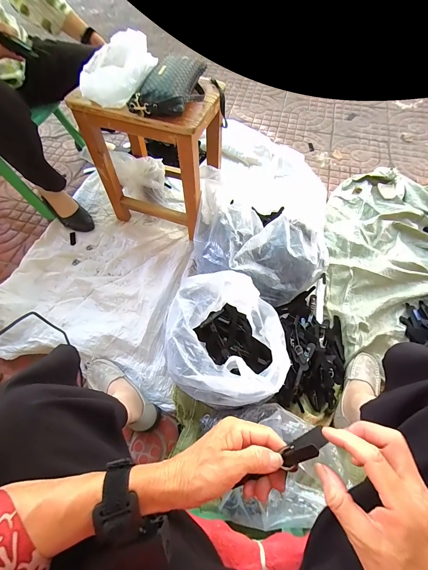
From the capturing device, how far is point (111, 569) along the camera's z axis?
233 millimetres

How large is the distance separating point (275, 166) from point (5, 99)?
82.9 centimetres

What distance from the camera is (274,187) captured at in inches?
38.37

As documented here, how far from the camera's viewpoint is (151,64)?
0.573 m

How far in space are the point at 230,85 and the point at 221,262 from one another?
115.1 cm

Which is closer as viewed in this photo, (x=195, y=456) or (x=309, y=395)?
(x=195, y=456)

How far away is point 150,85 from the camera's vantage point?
52.6cm

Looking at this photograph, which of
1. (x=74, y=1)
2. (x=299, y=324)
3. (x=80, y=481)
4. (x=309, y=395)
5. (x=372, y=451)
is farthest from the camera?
(x=74, y=1)

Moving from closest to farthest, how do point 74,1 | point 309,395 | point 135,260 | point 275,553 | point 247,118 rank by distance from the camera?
point 275,553
point 309,395
point 135,260
point 247,118
point 74,1

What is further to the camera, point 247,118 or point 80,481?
point 247,118

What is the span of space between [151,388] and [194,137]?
601 mm

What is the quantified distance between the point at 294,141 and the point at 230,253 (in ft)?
2.574

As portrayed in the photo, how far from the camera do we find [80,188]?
0.978m

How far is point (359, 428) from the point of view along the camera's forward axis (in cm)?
23.4

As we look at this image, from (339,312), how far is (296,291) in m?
0.141

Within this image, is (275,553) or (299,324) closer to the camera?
(275,553)

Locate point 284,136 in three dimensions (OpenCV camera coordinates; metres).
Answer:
(0.312, -0.655, 1.147)

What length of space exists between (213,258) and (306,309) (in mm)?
300

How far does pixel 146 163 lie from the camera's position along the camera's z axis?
0.768m

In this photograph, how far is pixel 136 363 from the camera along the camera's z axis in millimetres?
685

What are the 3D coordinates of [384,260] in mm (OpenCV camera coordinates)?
(535, -76, 814)

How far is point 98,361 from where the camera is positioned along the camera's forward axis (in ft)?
2.174

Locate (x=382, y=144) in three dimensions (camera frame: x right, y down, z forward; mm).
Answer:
(717, -597, 1105)
